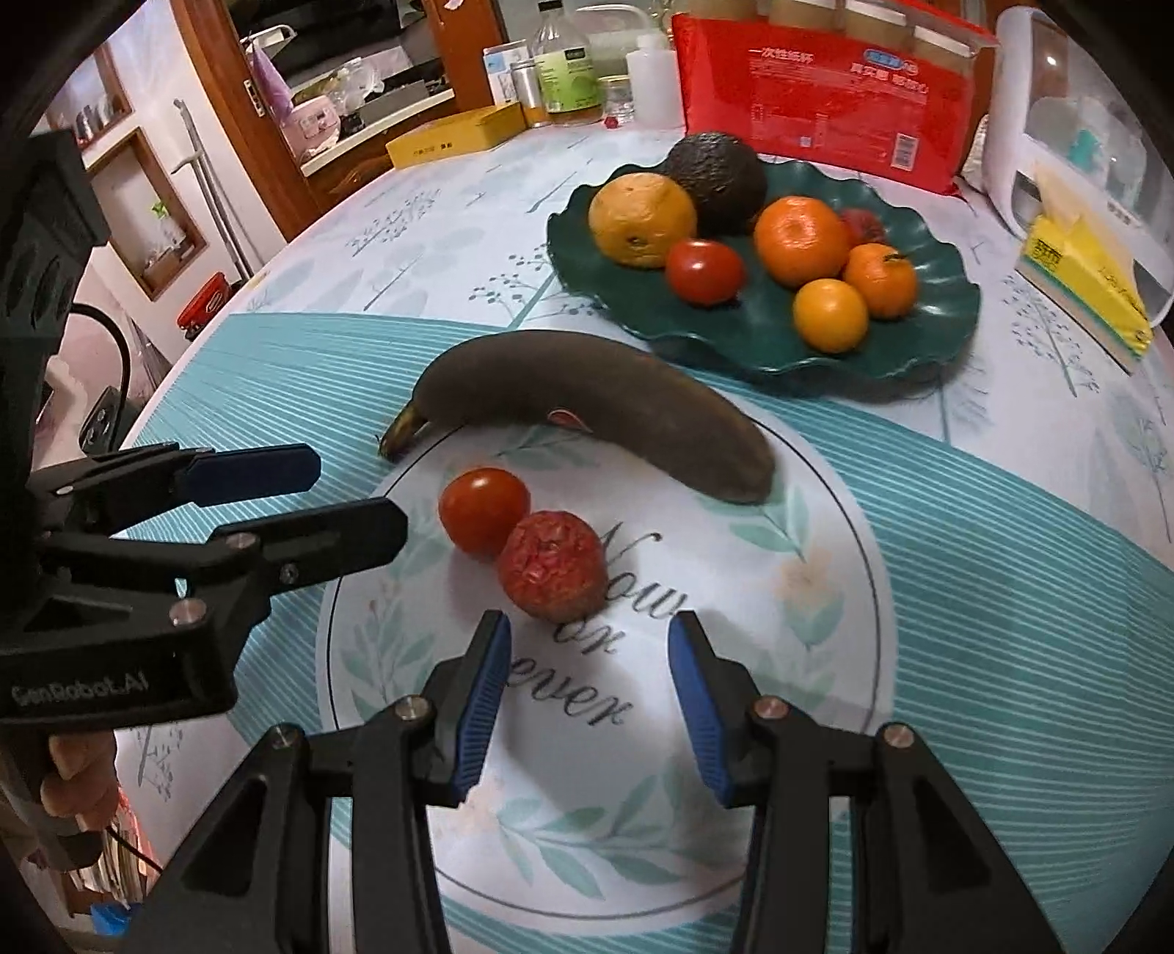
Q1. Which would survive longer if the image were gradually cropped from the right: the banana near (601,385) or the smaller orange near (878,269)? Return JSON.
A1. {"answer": "the banana"}

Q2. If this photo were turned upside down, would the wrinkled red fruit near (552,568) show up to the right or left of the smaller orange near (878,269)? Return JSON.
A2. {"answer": "right"}

